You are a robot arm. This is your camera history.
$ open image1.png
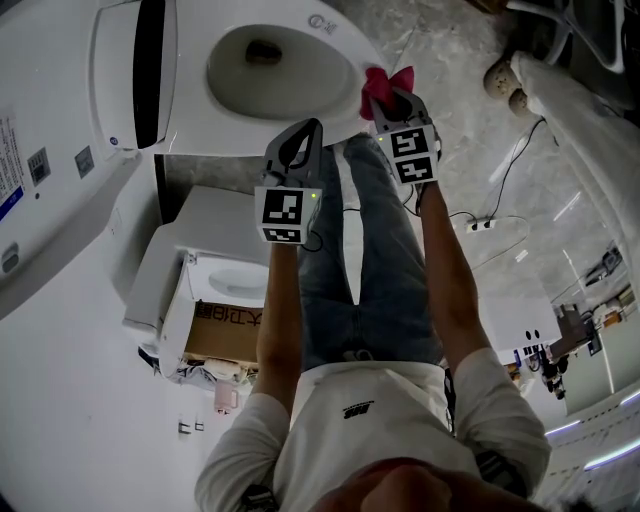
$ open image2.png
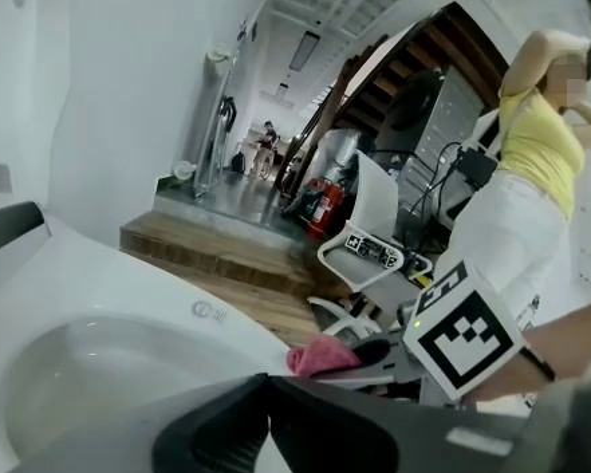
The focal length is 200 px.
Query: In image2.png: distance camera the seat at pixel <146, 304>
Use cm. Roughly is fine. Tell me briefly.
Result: Somewhere near 21 cm.
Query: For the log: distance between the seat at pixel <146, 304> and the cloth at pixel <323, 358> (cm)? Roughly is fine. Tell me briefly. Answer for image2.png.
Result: About 23 cm apart.
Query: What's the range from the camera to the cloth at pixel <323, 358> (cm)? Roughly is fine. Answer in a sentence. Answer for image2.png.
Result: I'd say 19 cm.
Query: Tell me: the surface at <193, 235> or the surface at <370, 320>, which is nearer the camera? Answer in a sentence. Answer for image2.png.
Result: The closer one is the surface at <193, 235>.
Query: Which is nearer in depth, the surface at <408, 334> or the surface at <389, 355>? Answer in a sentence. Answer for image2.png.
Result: The closer one is the surface at <408, 334>.
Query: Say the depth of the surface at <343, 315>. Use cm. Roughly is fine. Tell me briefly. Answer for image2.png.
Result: Close to 112 cm.
